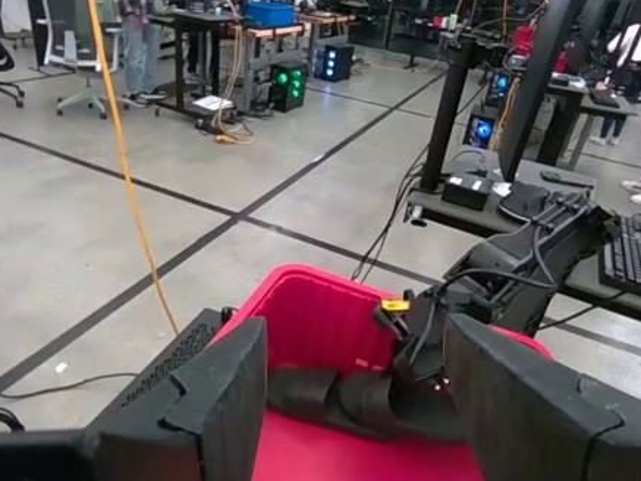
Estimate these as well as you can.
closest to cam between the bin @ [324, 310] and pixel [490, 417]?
pixel [490, 417]
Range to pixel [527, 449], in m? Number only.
0.073
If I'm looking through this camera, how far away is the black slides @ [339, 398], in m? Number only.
0.757
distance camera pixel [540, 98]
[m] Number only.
1.035
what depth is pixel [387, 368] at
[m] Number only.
0.762
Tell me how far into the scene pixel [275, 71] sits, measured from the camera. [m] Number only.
5.073
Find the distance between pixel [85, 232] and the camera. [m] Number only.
2.679
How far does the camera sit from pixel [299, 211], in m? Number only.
3.222
